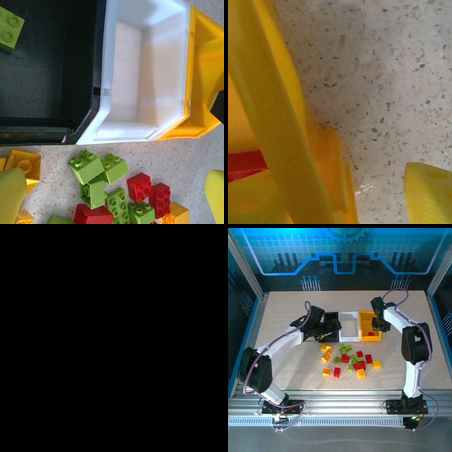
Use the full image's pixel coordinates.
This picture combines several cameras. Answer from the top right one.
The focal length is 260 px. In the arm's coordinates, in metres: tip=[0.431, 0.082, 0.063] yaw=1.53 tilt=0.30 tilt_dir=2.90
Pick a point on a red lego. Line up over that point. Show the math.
Red lego: pixel (233, 168)
Where the gripper would land: (347, 128)
Error right in the picture ≈ -0.058 m
Error up in the picture ≈ -0.013 m
Picture right, in the arm's axes = (cos(yaw), sin(yaw)) = (cos(1.53), sin(1.53)) = (0.041, 0.999)
Picture up, in the arm's axes = (-sin(yaw), cos(yaw)) = (-0.999, 0.041)
Move = error right × picture right + error up × picture up = -0.058 × (0.041, 0.999) + (-0.013) × (-0.999, 0.041) = (0.011, -0.058) m
New position = tip + move = (0.431, 0.082) + (0.011, -0.058) = (0.442, 0.024) m
Length of the move = √(0.011² + (-0.058)²) = 0.059 m
Already lined up (within 0.02 m)? 0.059 ≥ 0.02, so no
